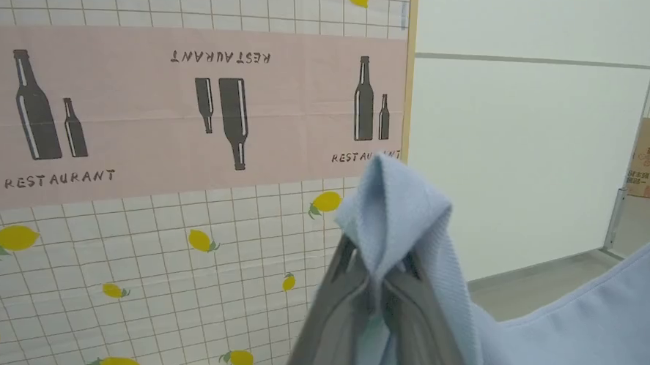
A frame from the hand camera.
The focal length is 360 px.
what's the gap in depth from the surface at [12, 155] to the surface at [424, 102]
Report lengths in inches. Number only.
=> 15
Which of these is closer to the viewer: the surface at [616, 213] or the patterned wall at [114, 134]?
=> patterned wall at [114, 134]
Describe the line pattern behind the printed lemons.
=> A grid of squares
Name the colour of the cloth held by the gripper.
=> Light blue
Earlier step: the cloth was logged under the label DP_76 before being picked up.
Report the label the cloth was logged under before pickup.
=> DP_76
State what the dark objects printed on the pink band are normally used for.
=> Holding drinks or other liquids
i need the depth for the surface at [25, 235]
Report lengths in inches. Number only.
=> 27
